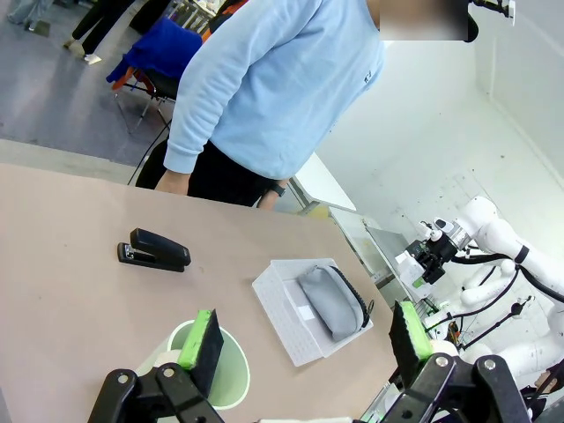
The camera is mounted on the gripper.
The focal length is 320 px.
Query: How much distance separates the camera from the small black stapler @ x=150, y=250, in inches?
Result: ~18 inches.
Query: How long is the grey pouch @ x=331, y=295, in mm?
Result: ~178 millimetres.
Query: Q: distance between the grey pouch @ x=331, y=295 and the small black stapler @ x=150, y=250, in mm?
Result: ~452 millimetres.
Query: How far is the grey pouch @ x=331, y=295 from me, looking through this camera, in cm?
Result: ~74 centimetres.
